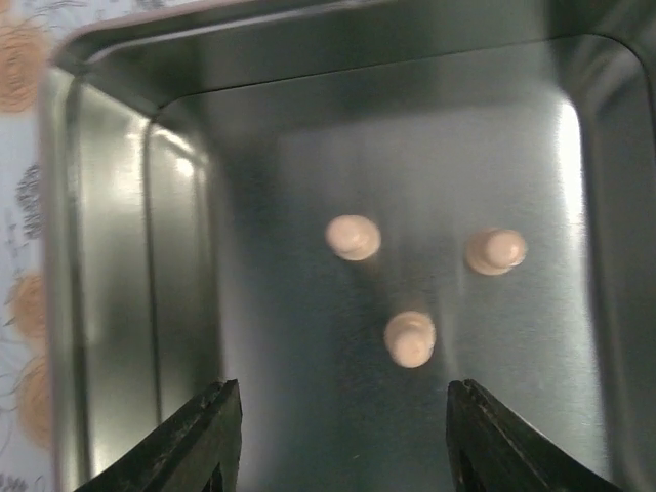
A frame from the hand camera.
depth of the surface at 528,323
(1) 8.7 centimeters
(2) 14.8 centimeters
2
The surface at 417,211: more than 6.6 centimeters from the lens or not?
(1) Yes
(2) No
1
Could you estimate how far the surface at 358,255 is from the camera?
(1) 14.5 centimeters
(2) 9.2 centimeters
1
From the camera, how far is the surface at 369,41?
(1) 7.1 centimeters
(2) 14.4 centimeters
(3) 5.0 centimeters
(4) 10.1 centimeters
2
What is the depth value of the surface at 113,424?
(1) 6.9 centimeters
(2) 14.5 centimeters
2
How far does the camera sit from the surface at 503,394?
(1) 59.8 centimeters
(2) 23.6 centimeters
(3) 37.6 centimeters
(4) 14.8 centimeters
4
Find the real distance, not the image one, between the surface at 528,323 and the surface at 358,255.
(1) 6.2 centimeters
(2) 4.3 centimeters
1
